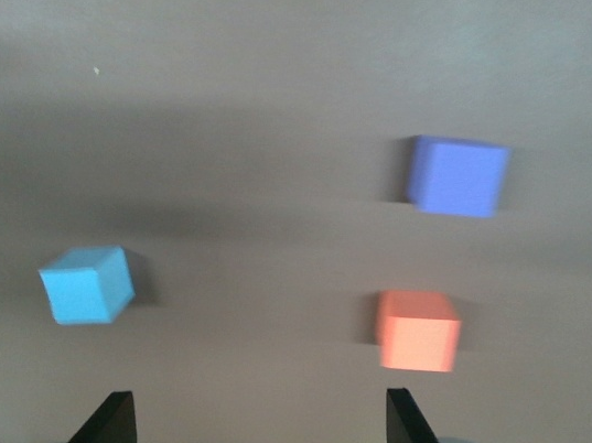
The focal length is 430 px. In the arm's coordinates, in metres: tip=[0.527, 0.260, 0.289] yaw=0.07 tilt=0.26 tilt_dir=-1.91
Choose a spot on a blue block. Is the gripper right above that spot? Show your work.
Blue block: at (86, 281)
Spot straight below the gripper: (304, 202)
Error right in the picture ≈ -0.207 m
Error up in the picture ≈ -0.063 m
Picture right, in the arm's axes = (cos(yaw), sin(yaw)) = (cos(0.07), sin(0.07)) = (0.998, 0.070)
Picture up, in the arm's axes = (-sin(yaw), cos(yaw)) = (-0.070, 0.998)
Move = error right * picture right + error up * picture up = -0.207 * (0.998, 0.070) + (-0.063) * (-0.070, 0.998) = (-0.202, -0.077) m
Target = tip + move = (0.527, 0.260) + (-0.202, -0.077) = (0.325, 0.183) m
Length of the move = sqrt((-0.202)^2 + (-0.077)^2) = 0.216 m
Lined up (within 0.02 m)? 0.216 >= 0.02, so no
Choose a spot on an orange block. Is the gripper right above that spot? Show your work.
Orange block: at (417, 322)
Spot straight below the gripper: (304, 202)
Error right in the picture ≈ 0.113 m
Error up in the picture ≈ -0.105 m
Picture right, in the arm's axes = (cos(yaw), sin(yaw)) = (cos(0.07), sin(0.07)) = (0.998, 0.070)
Picture up, in the arm's axes = (-sin(yaw), cos(yaw)) = (-0.070, 0.998)
Move = error right * picture right + error up * picture up = 0.113 * (0.998, 0.070) + (-0.105) * (-0.070, 0.998) = (0.120, -0.097) m
Target = tip + move = (0.527, 0.260) + (0.120, -0.097) = (0.647, 0.163) m
Length of the move = sqrt(0.120^2 + (-0.097)^2) = 0.154 m
Lined up (within 0.02 m)? 0.154 >= 0.02, so no
